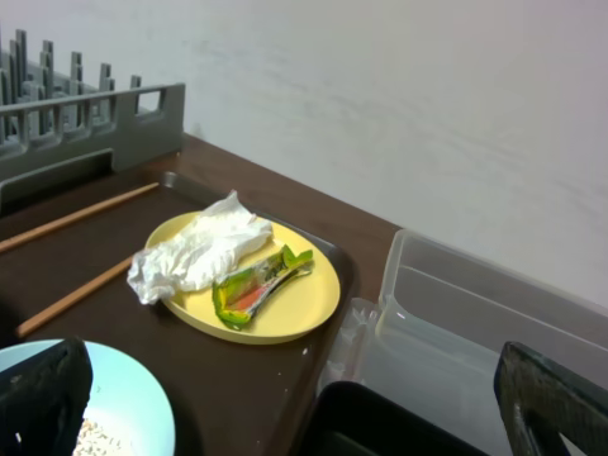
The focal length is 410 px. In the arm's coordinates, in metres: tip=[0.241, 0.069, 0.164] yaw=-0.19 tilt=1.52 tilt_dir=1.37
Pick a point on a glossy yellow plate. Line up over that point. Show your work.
Glossy yellow plate: at (300, 305)
Going straight down, the gripper lands: below the image
Offset right in the image ≈ 0.050 m
Offset up in the image ≈ 0.234 m
Image right, in the arm's axes = (cos(yaw), sin(yaw)) = (cos(-0.19), sin(-0.19)) = (0.982, -0.189)
Image up, in the arm's axes = (-sin(yaw), cos(yaw)) = (0.189, 0.982)
Move = offset right * image right + offset up * image up = 0.050 * (0.982, -0.189) + 0.234 * (0.189, 0.982) = (0.093, 0.220) m
Goal = tip + move = (0.241, 0.069) + (0.093, 0.220) = (0.334, 0.289) m
Length of the move = sqrt(0.093^2 + 0.220^2) = 0.239 m
Lined up before moving (within 0.02 m)? 0.239 >= 0.02, so no
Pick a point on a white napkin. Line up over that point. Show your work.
White napkin: at (174, 266)
Going straight down, the gripper lands: below the image
Offset right in the image ≈ -0.067 m
Offset up in the image ≈ 0.227 m
Image right, in the arm's axes = (cos(yaw), sin(yaw)) = (cos(-0.19), sin(-0.19)) = (0.982, -0.189)
Image up, in the arm's axes = (-sin(yaw), cos(yaw)) = (0.189, 0.982)
Move = offset right * image right + offset up * image up = -0.067 * (0.982, -0.189) + 0.227 * (0.189, 0.982) = (-0.023, 0.236) m
Goal = tip + move = (0.241, 0.069) + (-0.023, 0.236) = (0.218, 0.305) m
Length of the move = sqrt((-0.023)^2 + 0.236^2) = 0.237 m
Lined up before moving (within 0.02 m)? 0.237 >= 0.02, so no
